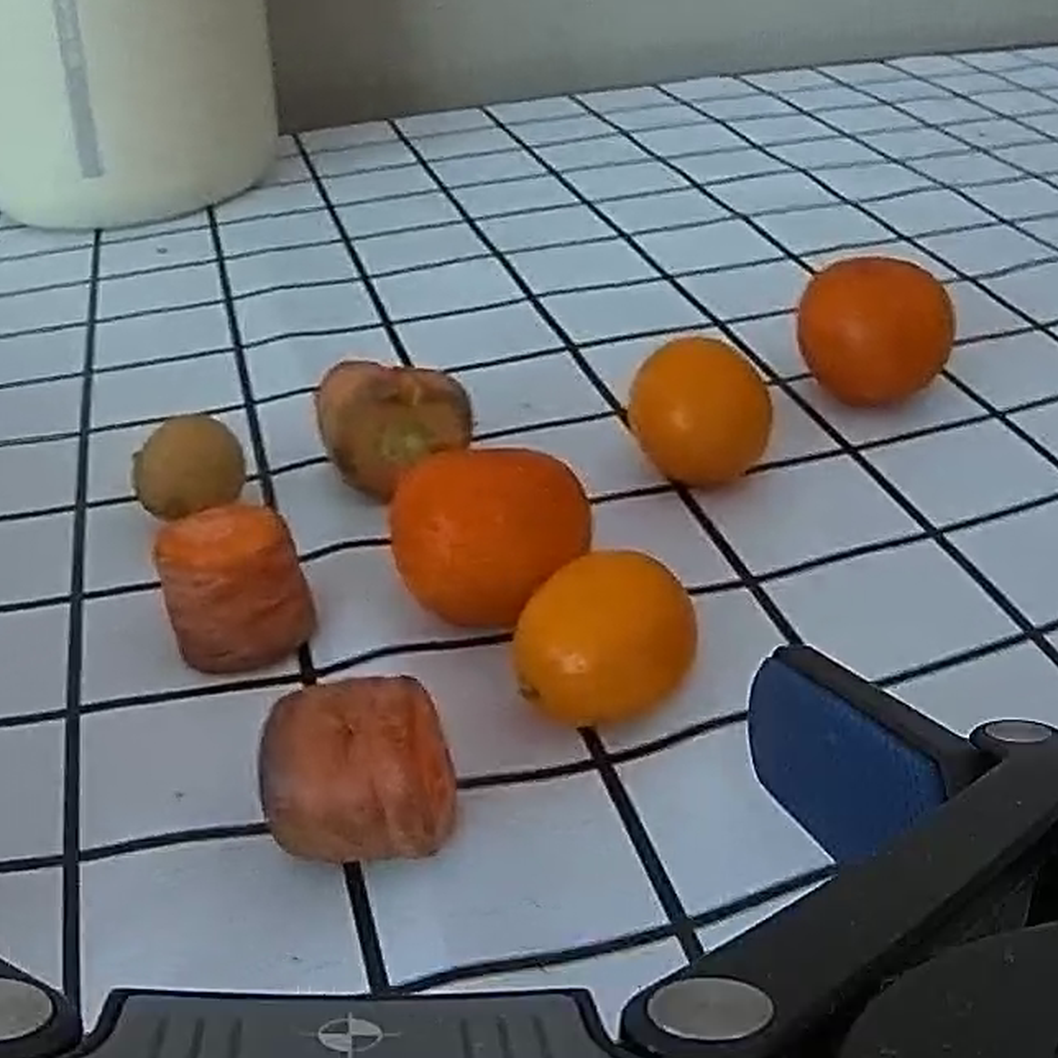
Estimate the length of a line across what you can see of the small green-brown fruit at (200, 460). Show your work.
Actual span ≈ 2.7 cm
Endpoints: (131, 481), (241, 448)
Apparent span = √((241 - 131)² + (481 - 448)²) = 115 px
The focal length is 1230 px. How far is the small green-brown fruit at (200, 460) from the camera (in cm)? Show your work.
Distance from the camera = focal length × actual span / apparent span = 1230 × 2.7 / 115 = 28.9 cm
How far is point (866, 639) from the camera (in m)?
0.227
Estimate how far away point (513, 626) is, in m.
0.238
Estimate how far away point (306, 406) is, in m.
0.345
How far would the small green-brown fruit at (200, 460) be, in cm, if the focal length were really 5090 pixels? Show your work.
Distance from the camera = focal length × actual span / apparent span = 5090 × 2.7 / 115 = 119.5 cm
